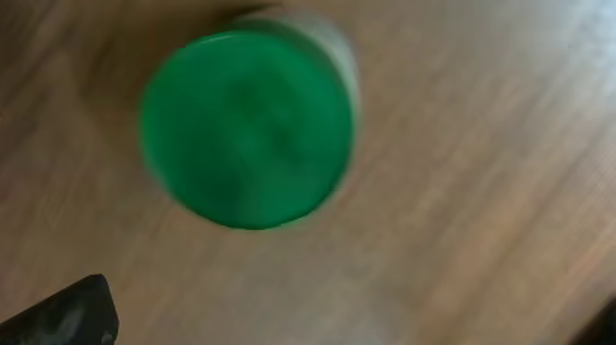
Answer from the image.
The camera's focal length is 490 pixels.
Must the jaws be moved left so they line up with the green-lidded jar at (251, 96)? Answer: Yes.
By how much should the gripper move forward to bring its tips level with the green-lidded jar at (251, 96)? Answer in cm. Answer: Roughly 6.3 centimetres.
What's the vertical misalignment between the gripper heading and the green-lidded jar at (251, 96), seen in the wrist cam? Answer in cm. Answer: Up: 1.8 centimetres.
